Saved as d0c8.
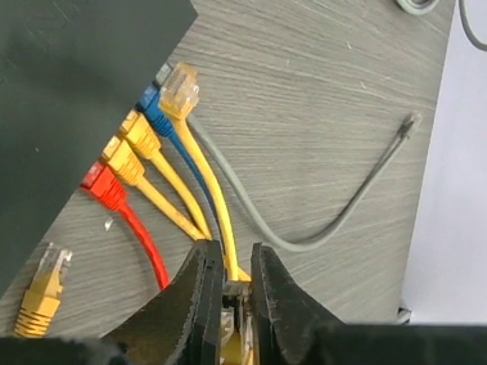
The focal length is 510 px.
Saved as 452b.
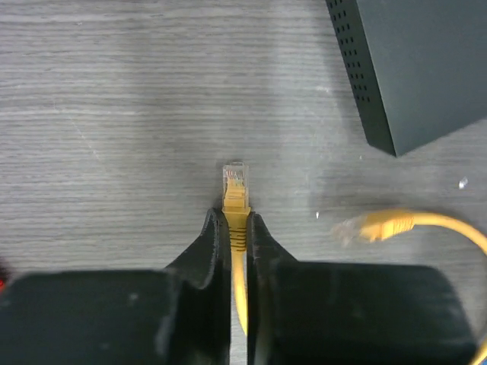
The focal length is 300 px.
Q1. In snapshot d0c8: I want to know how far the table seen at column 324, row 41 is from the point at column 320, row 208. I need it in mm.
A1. 136 mm

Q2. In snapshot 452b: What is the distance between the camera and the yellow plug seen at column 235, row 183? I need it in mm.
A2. 143 mm

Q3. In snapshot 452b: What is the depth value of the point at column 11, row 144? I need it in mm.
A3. 132 mm

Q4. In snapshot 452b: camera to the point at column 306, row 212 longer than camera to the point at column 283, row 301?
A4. yes

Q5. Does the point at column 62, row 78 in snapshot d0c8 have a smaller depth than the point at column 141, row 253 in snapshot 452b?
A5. no

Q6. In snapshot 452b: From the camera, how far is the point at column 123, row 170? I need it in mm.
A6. 141 mm

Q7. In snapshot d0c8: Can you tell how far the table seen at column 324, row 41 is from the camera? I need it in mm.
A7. 383 mm

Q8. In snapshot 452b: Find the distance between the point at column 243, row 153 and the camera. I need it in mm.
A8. 143 mm

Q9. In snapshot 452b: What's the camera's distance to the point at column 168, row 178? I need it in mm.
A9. 144 mm

